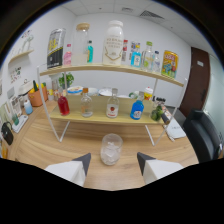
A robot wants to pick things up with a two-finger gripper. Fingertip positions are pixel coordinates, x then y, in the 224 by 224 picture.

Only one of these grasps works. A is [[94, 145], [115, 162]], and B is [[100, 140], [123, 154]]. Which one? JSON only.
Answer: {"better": "B", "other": "slips"}

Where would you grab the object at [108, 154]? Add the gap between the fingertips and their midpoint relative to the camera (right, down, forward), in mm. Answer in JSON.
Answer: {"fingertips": [[98, 145], [124, 149]], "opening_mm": 83, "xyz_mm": [-1, 110, 259]}

